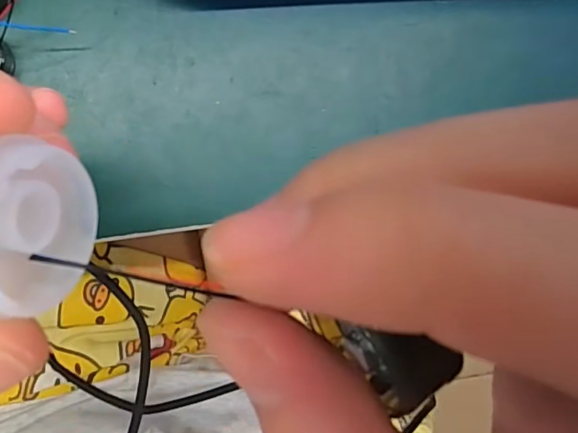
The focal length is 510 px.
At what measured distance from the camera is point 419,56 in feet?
0.613

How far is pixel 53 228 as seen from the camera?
59 millimetres

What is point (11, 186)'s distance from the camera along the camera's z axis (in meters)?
0.052

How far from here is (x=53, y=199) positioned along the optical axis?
2.30 inches

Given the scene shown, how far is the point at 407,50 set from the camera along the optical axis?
18.5 centimetres

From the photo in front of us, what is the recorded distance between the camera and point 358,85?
18.2cm

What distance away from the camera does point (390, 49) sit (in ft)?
0.602

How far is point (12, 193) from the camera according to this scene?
5.2 cm

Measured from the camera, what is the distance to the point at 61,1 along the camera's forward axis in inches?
6.20
